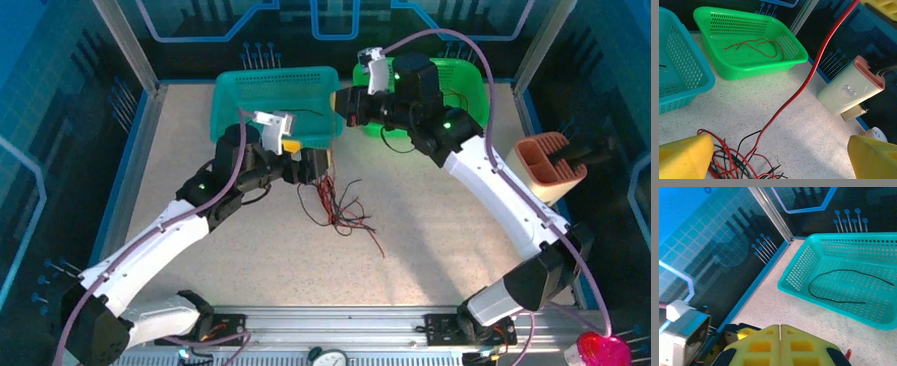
Operator: From this vantage point, how far off is pixel x=667, y=230?
Robot: 51.8 centimetres
Operator: In this picture, how far from the camera is pixel x=703, y=337?
Robot: 17.6 centimetres
Operator: Say whether pixel x=742, y=207 is located less than 80 centimetres from the camera that shot this.
Robot: yes
Operator: In this picture, how far from the camera is pixel x=802, y=301?
Robot: 54.3 centimetres
Operator: whats closer to the camera pixel x=773, y=351 or pixel x=736, y=332
Robot: pixel x=773, y=351
Operator: What's the range from the camera to pixel x=825, y=280?
Robot: 53.8 centimetres
Operator: Quick check: how far is pixel x=703, y=337 from pixel x=742, y=207?
Robot: 62.8 centimetres
Operator: what is distance between pixel x=802, y=301 and pixel x=667, y=230
Robot: 55.4 centimetres
